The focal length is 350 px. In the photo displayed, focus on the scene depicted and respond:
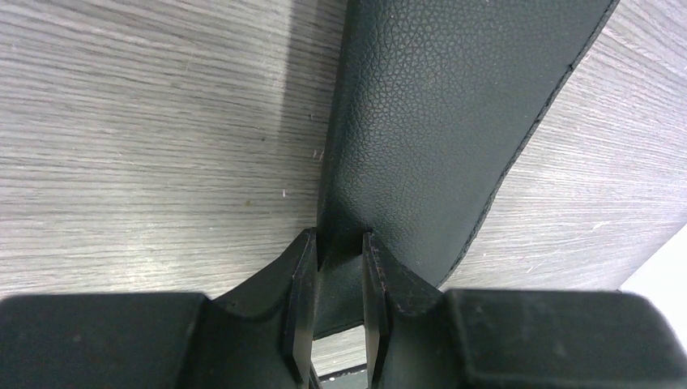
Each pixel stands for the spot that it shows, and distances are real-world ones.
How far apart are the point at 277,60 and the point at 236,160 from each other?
3.9 cm

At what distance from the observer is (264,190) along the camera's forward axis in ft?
0.47

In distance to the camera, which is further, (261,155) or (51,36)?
(261,155)

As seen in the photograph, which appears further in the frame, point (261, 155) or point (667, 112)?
point (667, 112)

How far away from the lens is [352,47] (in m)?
0.11

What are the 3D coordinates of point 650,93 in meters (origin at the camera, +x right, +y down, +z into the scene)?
(0.206, -0.068, 0.232)

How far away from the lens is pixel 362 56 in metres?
0.11

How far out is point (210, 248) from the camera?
0.15 metres

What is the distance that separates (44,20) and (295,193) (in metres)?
0.10

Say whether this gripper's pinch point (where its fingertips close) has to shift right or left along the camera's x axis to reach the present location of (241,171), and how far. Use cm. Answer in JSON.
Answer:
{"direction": "left", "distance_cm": 3.6}

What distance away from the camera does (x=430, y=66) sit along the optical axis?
12.5 cm

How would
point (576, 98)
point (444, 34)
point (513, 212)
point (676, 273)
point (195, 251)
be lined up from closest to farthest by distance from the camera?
point (444, 34), point (195, 251), point (576, 98), point (513, 212), point (676, 273)

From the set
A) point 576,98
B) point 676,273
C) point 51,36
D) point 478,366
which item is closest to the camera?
point 478,366

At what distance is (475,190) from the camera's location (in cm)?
18.4

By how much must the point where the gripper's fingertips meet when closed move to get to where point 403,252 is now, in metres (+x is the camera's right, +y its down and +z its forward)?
(0.033, 0.010, 0.027)

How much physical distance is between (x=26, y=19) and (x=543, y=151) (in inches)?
9.57

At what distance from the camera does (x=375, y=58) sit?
115 millimetres

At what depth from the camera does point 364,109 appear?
12.2 centimetres

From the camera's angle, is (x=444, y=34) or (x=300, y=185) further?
(x=300, y=185)

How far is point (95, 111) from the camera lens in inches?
3.98

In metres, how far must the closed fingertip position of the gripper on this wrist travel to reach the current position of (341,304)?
0.04

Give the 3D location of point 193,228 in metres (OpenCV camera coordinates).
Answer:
(-0.061, 0.014, 0.141)

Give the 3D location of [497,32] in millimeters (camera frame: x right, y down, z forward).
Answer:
(58, -62, 132)

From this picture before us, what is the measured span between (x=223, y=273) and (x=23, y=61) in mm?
106

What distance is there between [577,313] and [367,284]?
8.3cm

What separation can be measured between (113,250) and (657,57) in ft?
1.01

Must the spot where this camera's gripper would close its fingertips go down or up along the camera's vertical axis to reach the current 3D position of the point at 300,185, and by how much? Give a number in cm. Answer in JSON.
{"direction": "up", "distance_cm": 2.2}
